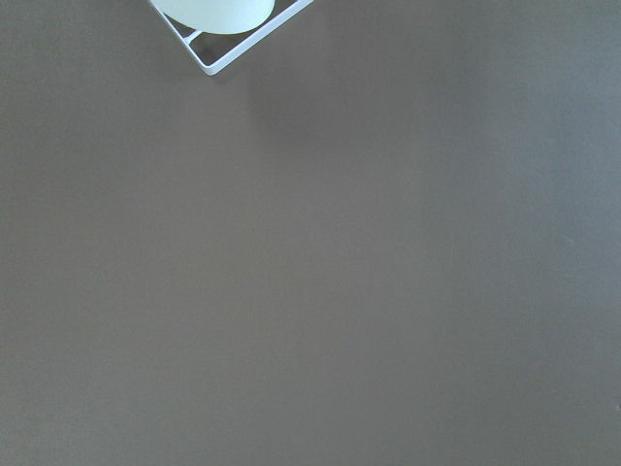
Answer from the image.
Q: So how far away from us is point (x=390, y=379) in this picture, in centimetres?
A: Maybe 33.2 centimetres.
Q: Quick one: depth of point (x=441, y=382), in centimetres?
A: Close to 33.5 centimetres.
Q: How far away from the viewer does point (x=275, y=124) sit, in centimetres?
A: It's 32.8 centimetres away.
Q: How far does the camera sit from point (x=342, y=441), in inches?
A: Point (x=342, y=441) sits about 12.9 inches away.
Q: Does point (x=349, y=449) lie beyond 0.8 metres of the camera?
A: no
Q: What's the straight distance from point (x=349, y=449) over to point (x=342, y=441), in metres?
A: Around 0.009 metres.
